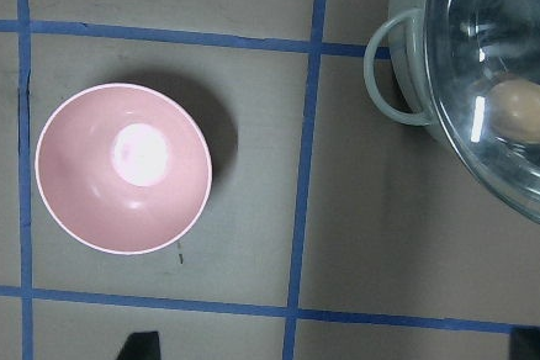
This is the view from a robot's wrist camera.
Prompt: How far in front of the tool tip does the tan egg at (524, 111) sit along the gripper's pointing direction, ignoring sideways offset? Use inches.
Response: About 10 in.

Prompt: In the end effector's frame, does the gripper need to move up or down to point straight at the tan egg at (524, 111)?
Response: Up.

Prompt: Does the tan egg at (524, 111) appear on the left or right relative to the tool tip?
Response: Right.

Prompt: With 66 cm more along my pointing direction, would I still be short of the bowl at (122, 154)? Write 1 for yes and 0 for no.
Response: 0

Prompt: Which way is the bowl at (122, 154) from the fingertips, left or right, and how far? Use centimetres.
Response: Left by 15 cm.

